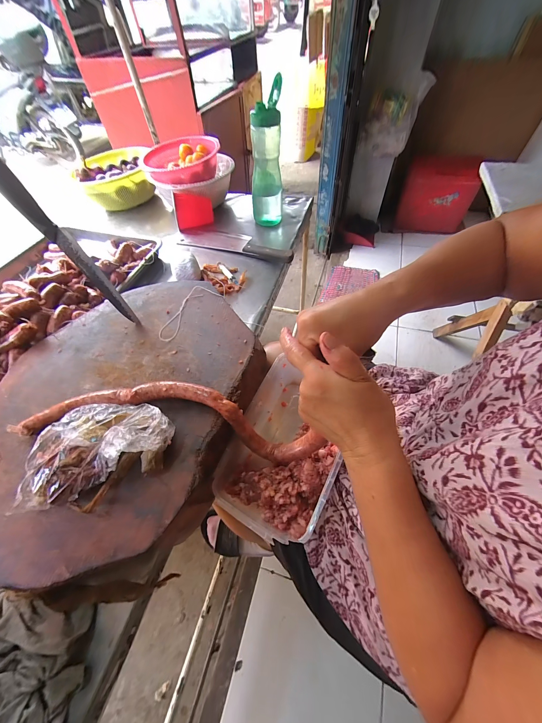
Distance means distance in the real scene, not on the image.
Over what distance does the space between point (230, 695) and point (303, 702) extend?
19.3 centimetres

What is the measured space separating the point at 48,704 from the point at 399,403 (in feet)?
1.74

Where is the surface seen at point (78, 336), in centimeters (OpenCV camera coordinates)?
(-33.7, -4.3, 44.5)

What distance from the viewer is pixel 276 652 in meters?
0.71

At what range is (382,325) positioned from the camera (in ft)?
0.82

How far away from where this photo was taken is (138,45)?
1.69 metres

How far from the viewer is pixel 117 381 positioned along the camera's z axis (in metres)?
0.38

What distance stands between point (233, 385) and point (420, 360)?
1.23 m

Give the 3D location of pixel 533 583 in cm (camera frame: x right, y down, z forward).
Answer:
(14.9, 12.6, 14.5)

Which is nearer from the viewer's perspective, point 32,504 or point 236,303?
point 32,504

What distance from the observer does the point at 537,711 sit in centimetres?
13.6

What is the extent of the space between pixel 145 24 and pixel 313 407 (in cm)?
255.9

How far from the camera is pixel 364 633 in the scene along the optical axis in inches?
11.33

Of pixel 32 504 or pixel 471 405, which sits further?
pixel 32 504

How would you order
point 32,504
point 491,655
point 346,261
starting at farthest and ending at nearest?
point 346,261
point 32,504
point 491,655

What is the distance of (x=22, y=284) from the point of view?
0.49 meters

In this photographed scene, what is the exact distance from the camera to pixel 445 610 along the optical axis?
0.632ft

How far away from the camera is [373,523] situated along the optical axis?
0.23m

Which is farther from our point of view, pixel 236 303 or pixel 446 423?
pixel 236 303

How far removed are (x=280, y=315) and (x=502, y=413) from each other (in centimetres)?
139.2

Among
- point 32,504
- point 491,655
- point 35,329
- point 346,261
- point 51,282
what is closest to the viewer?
point 491,655

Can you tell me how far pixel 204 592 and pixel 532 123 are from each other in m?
3.20

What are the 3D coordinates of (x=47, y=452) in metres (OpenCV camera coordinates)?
(-0.253, 0.103, 0.285)
